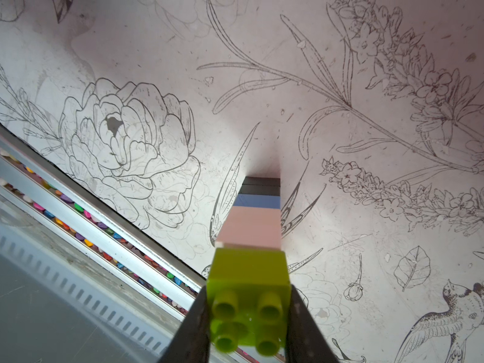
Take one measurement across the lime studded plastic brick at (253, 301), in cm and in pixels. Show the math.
Real size ≈ 2.9 cm
Endpoints: (207, 298), (289, 304)
Size in the image = √((289 − 207)² + (304 − 298)²) = 82 px
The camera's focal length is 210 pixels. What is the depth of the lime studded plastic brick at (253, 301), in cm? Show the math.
Distance from the camera = focal length × real size / size in the image = 210 × 2.9 / 82 = 7.4 cm
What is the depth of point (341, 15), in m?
0.146
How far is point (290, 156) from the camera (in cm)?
17.9
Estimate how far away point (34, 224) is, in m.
0.218
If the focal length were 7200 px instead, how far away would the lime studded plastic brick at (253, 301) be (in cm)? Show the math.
Distance from the camera = focal length × real size / size in the image = 7200 × 2.9 / 82 = 254.6 cm
